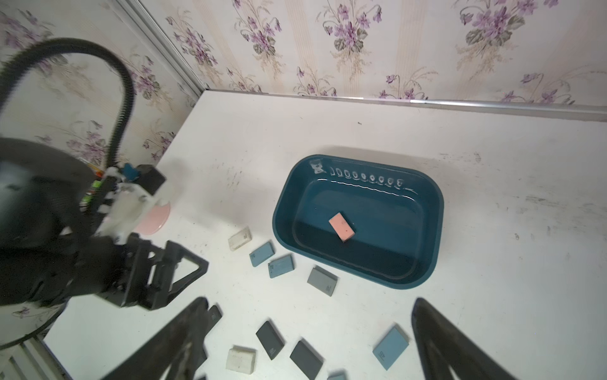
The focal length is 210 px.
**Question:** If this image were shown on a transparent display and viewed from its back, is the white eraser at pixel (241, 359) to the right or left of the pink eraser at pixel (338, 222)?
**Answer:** Right.

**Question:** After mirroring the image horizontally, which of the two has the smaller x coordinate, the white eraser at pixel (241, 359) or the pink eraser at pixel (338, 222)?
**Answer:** The pink eraser.

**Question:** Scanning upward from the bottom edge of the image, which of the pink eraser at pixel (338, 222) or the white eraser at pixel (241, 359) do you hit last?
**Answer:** The pink eraser.

